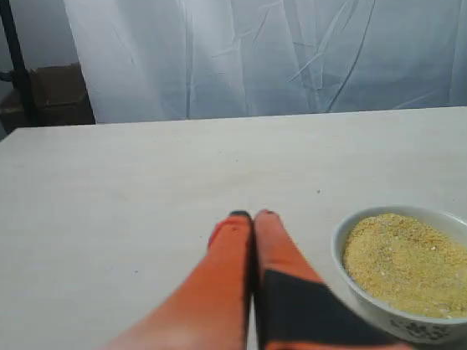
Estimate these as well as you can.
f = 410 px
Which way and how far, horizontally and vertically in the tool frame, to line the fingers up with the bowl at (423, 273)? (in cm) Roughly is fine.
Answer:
It's 13 cm right and 14 cm down.
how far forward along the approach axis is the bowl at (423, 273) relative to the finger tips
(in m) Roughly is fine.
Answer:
Around 0.15 m forward.
